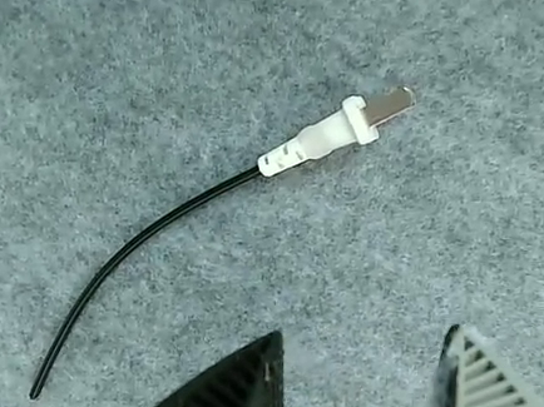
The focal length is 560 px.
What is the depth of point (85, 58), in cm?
19.0
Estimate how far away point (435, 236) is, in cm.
18.6
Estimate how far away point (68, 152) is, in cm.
19.7
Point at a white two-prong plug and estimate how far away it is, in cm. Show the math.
Pixel: (354, 124)
Opposite edges: (273, 149), (414, 101)
Apparent span = sqrt((414 - 273)^2 + (149 - 101)^2) = 149 px
Real span ≈ 4.6 cm
Distance = focal length * real span / apparent span = 560 * 4.6 / 149 = 17.3 cm
